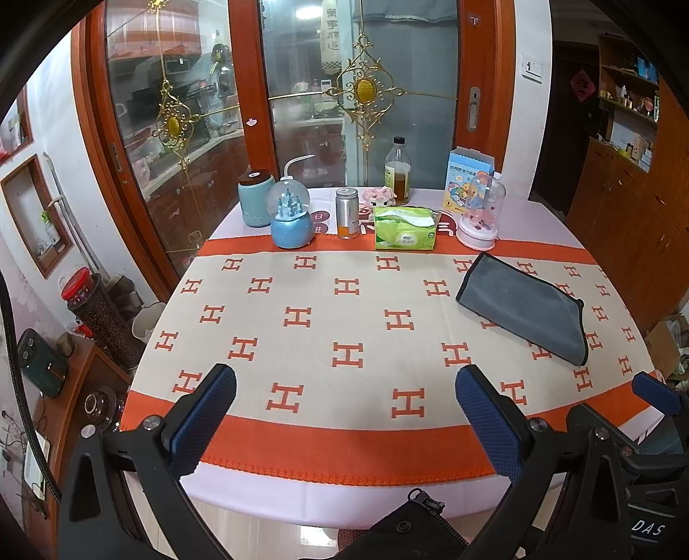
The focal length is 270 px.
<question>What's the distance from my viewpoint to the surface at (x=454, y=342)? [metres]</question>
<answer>Approx. 0.411 metres</answer>
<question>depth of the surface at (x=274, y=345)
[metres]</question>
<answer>Approx. 0.425 metres</answer>
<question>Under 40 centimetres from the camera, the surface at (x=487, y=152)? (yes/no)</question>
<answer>No</answer>
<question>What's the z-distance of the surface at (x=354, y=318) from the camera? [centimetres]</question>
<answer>Approx. 45.9 centimetres</answer>
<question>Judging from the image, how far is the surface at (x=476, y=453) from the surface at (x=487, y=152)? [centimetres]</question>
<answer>Approx. 89.1 centimetres</answer>
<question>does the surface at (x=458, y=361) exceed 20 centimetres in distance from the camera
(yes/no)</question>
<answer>Yes</answer>
